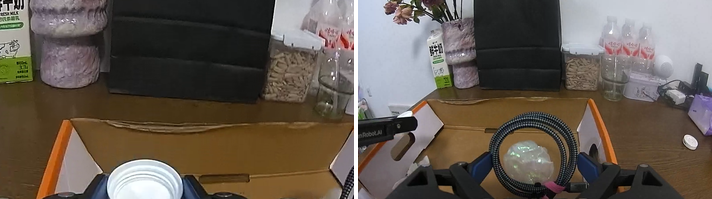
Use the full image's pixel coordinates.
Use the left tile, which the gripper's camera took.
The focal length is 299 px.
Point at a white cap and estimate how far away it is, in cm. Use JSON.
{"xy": [145, 192], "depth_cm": 13.5}
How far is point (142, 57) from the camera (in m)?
0.485
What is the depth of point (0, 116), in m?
0.418
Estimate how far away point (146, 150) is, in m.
0.300
